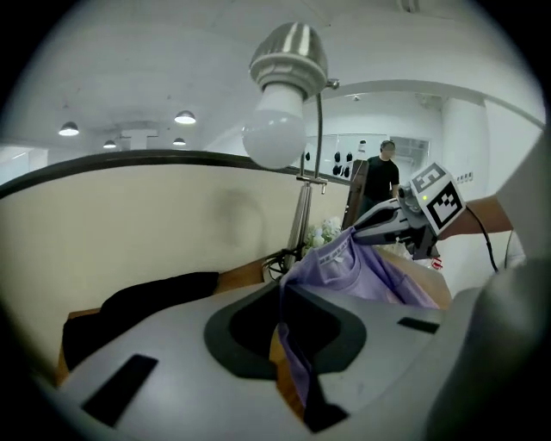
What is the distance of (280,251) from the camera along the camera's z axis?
42.4 centimetres

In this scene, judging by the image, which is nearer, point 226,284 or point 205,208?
point 205,208

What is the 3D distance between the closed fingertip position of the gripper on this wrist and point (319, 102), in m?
0.195

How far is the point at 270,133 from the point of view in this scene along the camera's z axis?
2.96 inches

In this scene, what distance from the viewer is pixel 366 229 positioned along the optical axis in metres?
0.211

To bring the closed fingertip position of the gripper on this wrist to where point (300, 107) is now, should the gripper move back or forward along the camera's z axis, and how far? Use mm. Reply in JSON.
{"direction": "back", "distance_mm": 33}

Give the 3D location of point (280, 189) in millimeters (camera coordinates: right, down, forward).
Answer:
(4, -79, 357)

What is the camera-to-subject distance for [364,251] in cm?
22.4

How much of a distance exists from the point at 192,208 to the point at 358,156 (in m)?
1.475

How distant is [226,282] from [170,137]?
18.219ft

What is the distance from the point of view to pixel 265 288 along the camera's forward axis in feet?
0.295

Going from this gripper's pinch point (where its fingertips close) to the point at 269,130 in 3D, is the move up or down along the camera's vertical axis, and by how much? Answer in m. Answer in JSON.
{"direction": "up", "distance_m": 0.110}

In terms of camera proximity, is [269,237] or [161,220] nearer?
[161,220]

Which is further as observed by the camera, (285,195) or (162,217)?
(285,195)

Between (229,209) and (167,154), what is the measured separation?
0.161m

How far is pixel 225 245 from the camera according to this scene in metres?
0.283

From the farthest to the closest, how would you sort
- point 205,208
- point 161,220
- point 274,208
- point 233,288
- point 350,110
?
point 350,110 > point 274,208 > point 233,288 > point 205,208 > point 161,220

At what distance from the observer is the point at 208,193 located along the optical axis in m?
0.231

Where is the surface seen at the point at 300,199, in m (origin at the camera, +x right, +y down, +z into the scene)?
(0.039, -0.035, 0.239)

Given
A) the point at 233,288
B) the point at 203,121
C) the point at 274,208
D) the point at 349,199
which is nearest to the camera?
the point at 233,288

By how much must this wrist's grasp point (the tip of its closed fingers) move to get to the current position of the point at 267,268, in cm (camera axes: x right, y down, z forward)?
(-3.5, 6.4, 18.2)

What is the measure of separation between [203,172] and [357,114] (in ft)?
12.670

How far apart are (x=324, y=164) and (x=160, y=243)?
154.21 inches

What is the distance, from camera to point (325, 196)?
0.551m

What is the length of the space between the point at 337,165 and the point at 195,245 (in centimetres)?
366.5

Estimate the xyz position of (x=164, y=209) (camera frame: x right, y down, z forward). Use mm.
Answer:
(-198, -15, 181)

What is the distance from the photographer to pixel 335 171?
3202 millimetres
